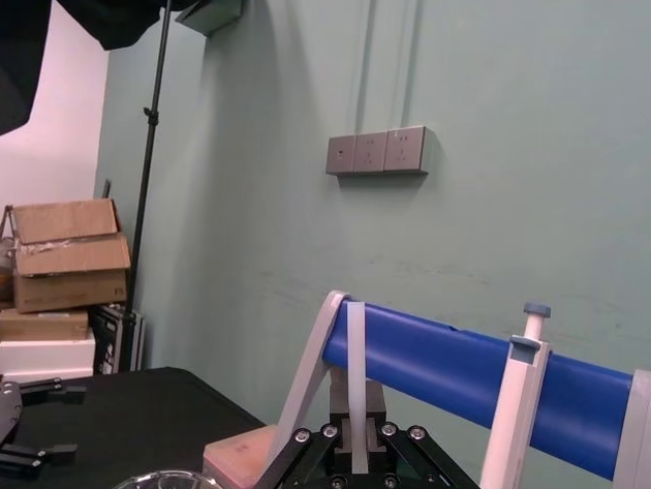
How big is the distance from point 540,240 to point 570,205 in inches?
2.74

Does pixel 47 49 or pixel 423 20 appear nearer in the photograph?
pixel 423 20

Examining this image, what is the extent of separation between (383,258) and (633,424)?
0.638 metres

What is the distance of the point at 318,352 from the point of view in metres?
0.419

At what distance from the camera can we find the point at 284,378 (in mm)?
1075

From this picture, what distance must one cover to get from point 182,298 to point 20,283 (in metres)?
0.680

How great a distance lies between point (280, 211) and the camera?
3.768 ft

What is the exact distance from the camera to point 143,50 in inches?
82.18

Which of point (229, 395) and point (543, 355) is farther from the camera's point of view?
point (229, 395)

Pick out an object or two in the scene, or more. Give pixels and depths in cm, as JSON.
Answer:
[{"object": "stirring rod", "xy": [357, 347], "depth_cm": 16.2}]

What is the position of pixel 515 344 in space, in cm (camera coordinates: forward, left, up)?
(28.2, -13.3, -7.1)

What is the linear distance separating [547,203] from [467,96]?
0.259 m

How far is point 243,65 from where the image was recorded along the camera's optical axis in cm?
135.2

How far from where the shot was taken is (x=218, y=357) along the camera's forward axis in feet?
4.324

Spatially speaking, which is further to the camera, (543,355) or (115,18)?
(115,18)

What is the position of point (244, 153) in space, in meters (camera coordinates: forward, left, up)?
(1.305, 0.258, 0.290)

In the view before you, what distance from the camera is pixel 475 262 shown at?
73.1cm

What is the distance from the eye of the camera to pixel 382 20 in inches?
36.85
